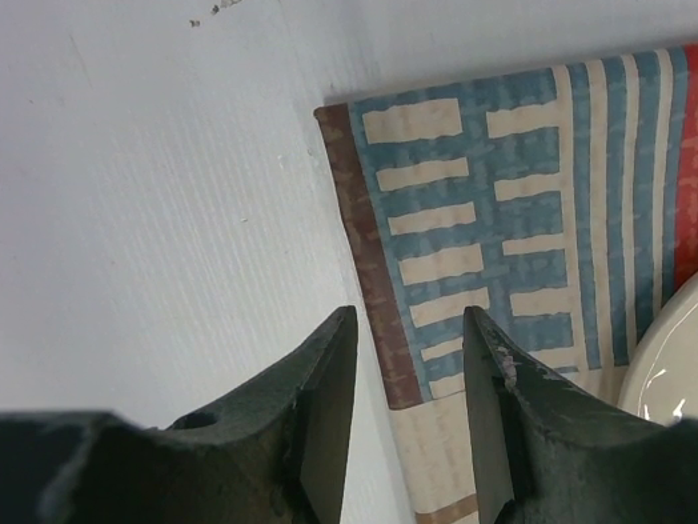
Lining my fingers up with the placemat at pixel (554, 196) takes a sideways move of 5.3 centimeters to the right.
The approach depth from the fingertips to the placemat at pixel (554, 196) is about 5.4 centimeters.
